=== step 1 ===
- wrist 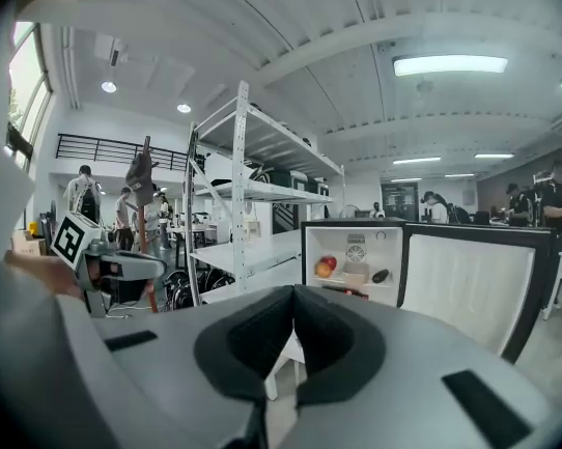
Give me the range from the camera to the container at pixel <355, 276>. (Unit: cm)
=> 58 centimetres
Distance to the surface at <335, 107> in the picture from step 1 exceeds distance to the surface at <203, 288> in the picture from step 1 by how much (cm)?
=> 50 centimetres
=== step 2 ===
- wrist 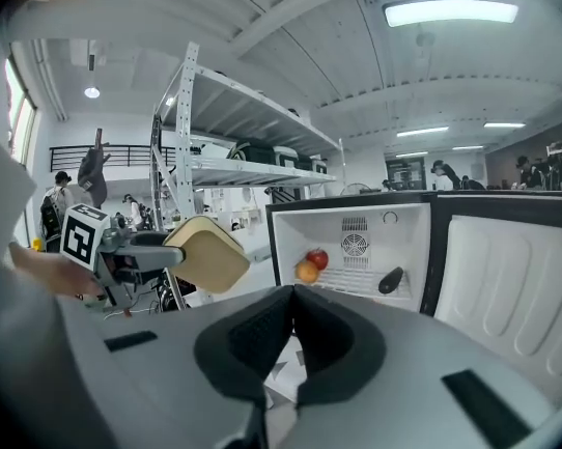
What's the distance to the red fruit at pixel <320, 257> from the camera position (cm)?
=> 54 centimetres
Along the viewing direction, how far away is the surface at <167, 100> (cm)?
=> 63 centimetres
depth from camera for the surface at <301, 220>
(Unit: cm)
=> 55 centimetres
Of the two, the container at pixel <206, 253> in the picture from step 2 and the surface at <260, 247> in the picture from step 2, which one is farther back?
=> the surface at <260, 247> in the picture from step 2
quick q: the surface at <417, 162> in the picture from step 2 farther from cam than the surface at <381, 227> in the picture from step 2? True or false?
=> true
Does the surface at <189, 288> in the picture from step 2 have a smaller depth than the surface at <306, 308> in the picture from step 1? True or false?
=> false
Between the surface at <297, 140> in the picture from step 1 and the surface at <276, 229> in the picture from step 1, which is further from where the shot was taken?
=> the surface at <276, 229> in the picture from step 1
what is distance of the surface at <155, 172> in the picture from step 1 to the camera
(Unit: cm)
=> 421 centimetres
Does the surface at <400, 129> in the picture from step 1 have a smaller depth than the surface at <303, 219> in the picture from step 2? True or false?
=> false
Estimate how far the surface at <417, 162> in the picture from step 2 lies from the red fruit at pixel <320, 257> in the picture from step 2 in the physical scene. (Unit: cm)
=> 567 centimetres
